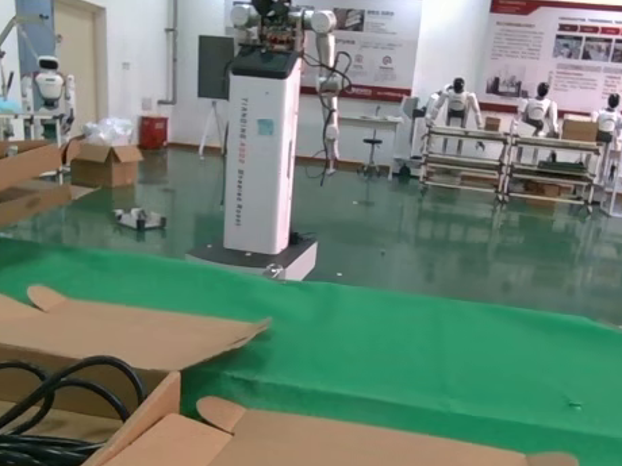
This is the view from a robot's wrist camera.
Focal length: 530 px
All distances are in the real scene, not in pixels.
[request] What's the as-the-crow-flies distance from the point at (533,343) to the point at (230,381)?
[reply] The distance separating the point at (533,343) and the point at (230,381) is roughly 15.2 inches.
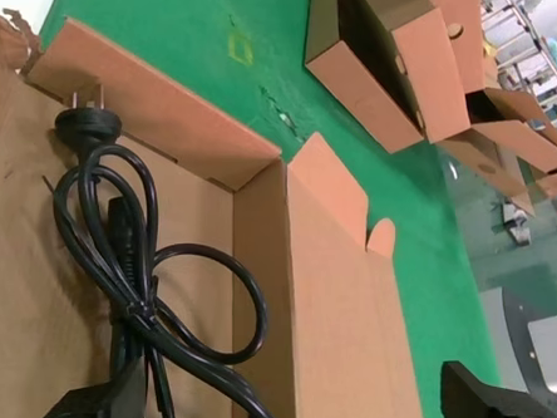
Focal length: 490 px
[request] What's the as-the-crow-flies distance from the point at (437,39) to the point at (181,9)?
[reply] The distance separating the point at (437,39) and the point at (181,9) is roughly 10.2 inches.
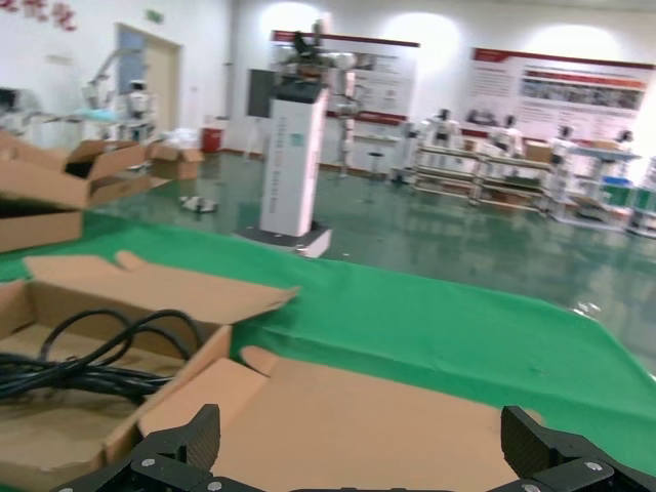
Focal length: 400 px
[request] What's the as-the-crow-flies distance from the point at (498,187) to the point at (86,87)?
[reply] The distance separating the point at (498,187) and the point at (86,87) is roughly 219.2 inches.
